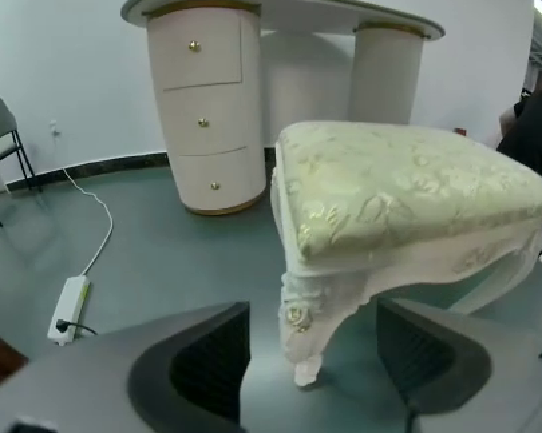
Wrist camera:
Q1. Can you tell how far pixel <340, 67> is from the camera? A rough figure will do. Write numbers in words.
A1. thirty-three inches

Q2. Pixel <439, 70> or pixel <214, 54>, which one's closer?
A2. pixel <214, 54>

Q3. Order pixel <217, 211> and pixel <236, 27> by distance to the camera: which is closest?
A3. pixel <236, 27>

Q4. From the camera, how far is pixel <147, 158>? A rough figure will do. Write numbers in words.
A4. forty-eight inches

Q5. Camera-to-pixel <143, 227> range? A rough figure will do. Write numbers in words.
A5. thirty-one inches

